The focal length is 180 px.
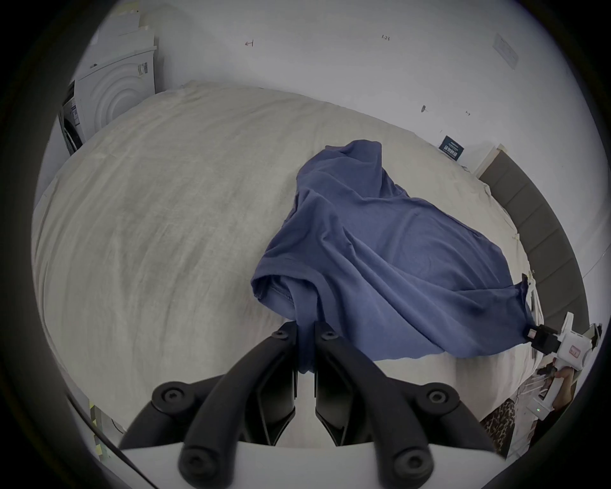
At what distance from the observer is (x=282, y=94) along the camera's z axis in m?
0.615

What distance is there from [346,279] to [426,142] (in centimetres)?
107.7

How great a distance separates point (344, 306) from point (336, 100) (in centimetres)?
101.4

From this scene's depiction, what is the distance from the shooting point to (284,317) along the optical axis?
16.5 centimetres

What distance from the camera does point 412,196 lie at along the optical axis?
337 mm

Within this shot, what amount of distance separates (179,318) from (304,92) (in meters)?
1.055

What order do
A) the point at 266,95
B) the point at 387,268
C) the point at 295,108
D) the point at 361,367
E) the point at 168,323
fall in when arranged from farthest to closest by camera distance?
1. the point at 266,95
2. the point at 295,108
3. the point at 387,268
4. the point at 168,323
5. the point at 361,367

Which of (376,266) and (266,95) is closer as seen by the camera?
(376,266)

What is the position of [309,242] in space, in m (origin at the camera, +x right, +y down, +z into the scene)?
(0.004, -0.003, 0.171)

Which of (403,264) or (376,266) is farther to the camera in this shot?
(403,264)

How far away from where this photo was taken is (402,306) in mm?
172

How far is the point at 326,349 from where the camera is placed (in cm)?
7.5

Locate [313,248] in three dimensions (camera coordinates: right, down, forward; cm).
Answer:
(0.7, 0.3, 16.8)

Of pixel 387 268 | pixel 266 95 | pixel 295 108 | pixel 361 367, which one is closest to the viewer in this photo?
pixel 361 367

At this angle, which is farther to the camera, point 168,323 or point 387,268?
point 387,268

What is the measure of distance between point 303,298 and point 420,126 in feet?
3.754

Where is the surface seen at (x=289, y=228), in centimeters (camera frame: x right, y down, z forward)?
(-1.5, -1.5, 16.9)

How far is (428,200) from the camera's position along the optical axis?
0.352 metres

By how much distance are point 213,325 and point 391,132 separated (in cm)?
85.7

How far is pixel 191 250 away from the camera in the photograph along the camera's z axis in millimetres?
175

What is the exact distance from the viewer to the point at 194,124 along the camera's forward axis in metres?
0.318

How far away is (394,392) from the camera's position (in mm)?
45

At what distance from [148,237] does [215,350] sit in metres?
0.158
